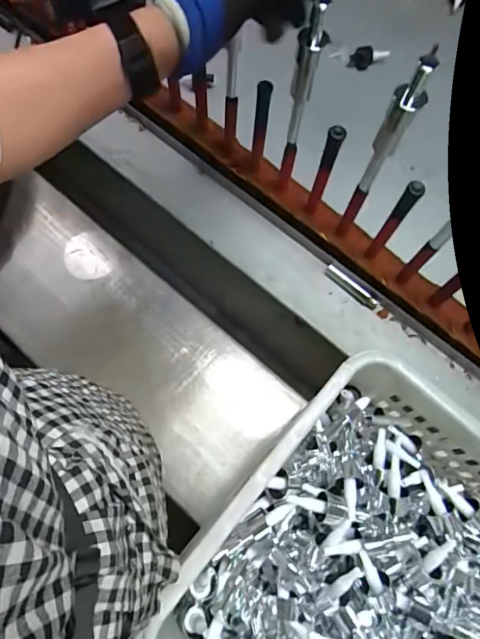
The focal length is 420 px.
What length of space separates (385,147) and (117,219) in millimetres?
512

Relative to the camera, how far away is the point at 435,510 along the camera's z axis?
42.8cm

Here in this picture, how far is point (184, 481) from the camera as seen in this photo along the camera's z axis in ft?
2.064

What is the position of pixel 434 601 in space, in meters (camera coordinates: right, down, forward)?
(0.186, 0.270, 0.402)

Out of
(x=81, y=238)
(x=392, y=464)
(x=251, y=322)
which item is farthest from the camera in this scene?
(x=81, y=238)

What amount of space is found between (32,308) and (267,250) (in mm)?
431

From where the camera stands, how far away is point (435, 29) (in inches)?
33.02

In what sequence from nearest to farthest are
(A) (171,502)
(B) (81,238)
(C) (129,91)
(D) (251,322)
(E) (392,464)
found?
(C) (129,91), (E) (392,464), (A) (171,502), (D) (251,322), (B) (81,238)

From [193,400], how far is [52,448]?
0.394 metres

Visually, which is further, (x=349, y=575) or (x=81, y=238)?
(x=81, y=238)

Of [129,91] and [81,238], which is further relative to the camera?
[81,238]

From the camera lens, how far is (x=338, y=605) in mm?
403

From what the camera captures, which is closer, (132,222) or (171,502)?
(171,502)

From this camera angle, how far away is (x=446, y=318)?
54.6 cm

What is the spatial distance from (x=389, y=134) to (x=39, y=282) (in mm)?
616

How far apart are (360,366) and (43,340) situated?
0.537 metres

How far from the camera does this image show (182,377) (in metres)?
0.696

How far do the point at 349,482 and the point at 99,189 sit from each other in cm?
61.1

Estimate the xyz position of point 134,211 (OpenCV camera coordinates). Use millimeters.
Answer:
(-177, -182, 708)

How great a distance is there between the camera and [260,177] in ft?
1.971

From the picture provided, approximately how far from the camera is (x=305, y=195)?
0.587m

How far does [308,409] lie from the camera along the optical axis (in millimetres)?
413

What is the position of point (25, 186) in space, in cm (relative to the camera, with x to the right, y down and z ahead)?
(-41.0, -25.3, 80.2)
